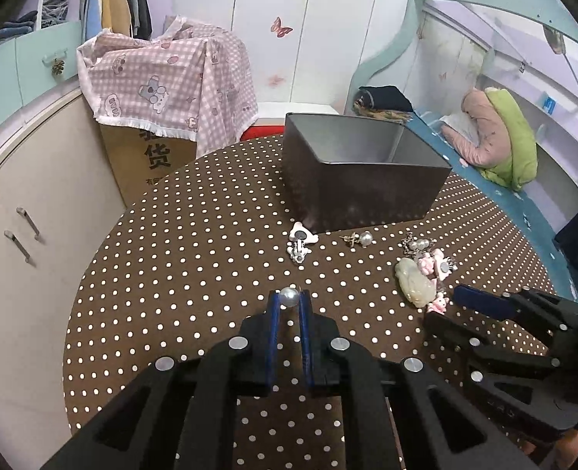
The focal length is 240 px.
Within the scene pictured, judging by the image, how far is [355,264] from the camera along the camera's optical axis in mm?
183

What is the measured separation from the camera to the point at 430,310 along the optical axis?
0.153 metres

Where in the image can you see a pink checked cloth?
(165,91)

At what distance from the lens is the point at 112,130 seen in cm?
61.8

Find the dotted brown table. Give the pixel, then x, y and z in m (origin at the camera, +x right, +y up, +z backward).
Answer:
(197, 257), at (-0.070, -0.017, -0.172)

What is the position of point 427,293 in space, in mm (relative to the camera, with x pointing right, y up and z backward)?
(108, -45, -160)

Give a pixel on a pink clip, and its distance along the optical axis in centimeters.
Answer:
(300, 238), 18.5 centimeters

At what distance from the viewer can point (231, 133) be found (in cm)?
84.9

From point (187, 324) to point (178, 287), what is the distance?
2.9 centimetres

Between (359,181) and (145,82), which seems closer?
(359,181)

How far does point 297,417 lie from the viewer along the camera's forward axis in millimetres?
106

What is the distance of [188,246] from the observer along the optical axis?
0.583ft

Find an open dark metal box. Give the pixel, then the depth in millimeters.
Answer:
(361, 171), 159 millimeters

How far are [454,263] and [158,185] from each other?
0.311 meters

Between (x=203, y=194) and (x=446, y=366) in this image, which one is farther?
(x=203, y=194)

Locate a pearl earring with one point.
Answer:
[289, 297]

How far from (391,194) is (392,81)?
5.391ft

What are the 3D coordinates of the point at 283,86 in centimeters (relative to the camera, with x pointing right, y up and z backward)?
(-3.7, 92.8, -128.9)

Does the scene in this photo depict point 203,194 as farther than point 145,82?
No

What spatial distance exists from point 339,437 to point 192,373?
3.87 inches

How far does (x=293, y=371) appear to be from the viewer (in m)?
0.126

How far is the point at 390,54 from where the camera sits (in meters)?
1.129
